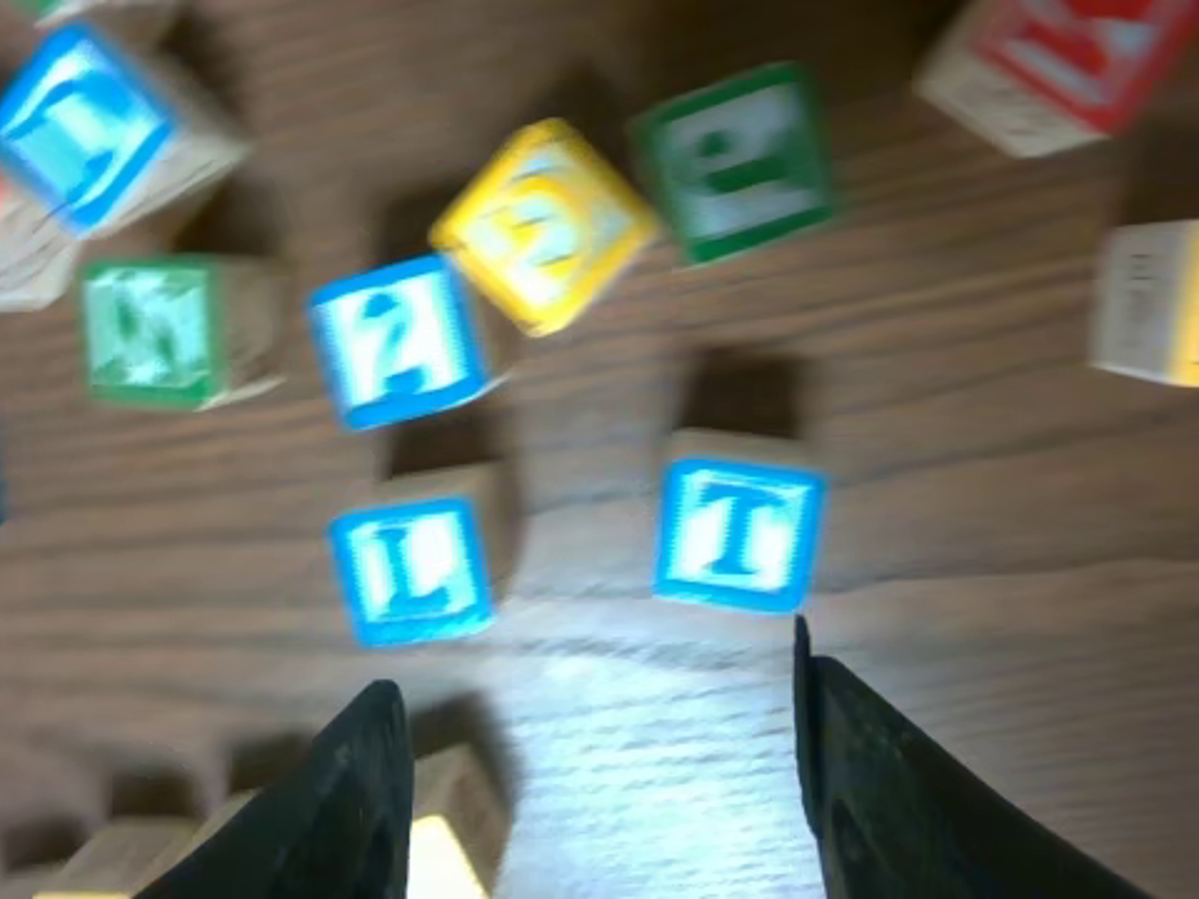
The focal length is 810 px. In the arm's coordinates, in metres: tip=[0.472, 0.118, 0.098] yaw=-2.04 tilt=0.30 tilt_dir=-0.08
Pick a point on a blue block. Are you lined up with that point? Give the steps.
Blue block: pixel (410, 560)
Going straight down, the gripper lands at: (635, 523)
Offset right in the picture ≈ -0.046 m
Offset up in the picture ≈ -0.002 m
Picture right, in the arm's axes = (cos(yaw), sin(yaw)) = (cos(-2.04), sin(-2.04)) = (-0.452, -0.892)
Picture up, in the arm's axes = (-sin(yaw), cos(yaw)) = (0.892, -0.452)
Move = offset right × picture right + offset up × picture up = -0.046 × (-0.452, -0.892) + (-0.002) × (0.892, -0.452) = (0.019, 0.042) m
Goal = tip + move = (0.472, 0.118) + (0.019, 0.042) = (0.491, 0.160) m
Length of the move = √(0.019² + 0.042²) = 0.046 m
Lined up (within 0.02 m)? 0.046 ≥ 0.02, so no
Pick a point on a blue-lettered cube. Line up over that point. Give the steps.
Blue-lettered cube: pixel (745, 490)
Going straight down, the gripper lands at: (635, 523)
Offset right in the picture ≈ 0.024 m
Offset up in the picture ≈ 0.015 m
Picture right, in the arm's axes = (cos(yaw), sin(yaw)) = (cos(-2.04), sin(-2.04)) = (-0.452, -0.892)
Picture up, in the arm's axes = (-sin(yaw), cos(yaw)) = (0.892, -0.452)
Move = offset right × picture right + offset up × picture up = 0.024 × (-0.452, -0.892) + 0.015 × (0.892, -0.452) = (0.003, -0.028) m
Goal = tip + move = (0.472, 0.118) + (0.003, -0.028) = (0.475, 0.090) m
Length of the move = √(0.003² + (-0.028)²) = 0.028 m
Lined up to begin with (within 0.02 m)? 0.028 ≥ 0.02, so no
